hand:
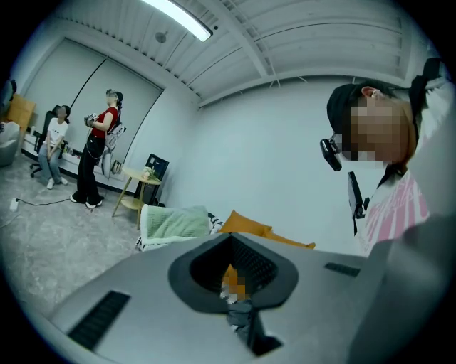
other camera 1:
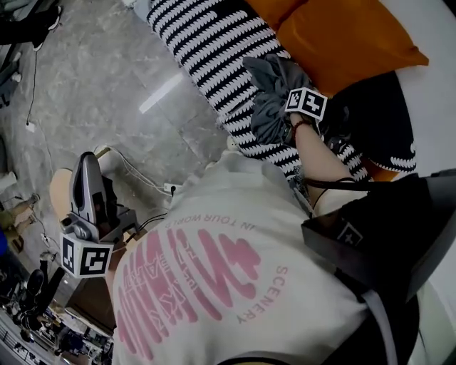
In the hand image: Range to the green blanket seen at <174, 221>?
0.88 metres
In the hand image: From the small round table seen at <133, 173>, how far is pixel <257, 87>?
2.24 metres
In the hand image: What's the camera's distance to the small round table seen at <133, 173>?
1.22 metres
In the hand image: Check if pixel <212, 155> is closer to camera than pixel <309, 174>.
No
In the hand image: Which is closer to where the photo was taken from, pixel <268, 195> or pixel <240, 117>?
Pixel <268, 195>
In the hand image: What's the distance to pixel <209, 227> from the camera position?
0.96 metres
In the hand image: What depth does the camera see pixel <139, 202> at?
1.29 metres
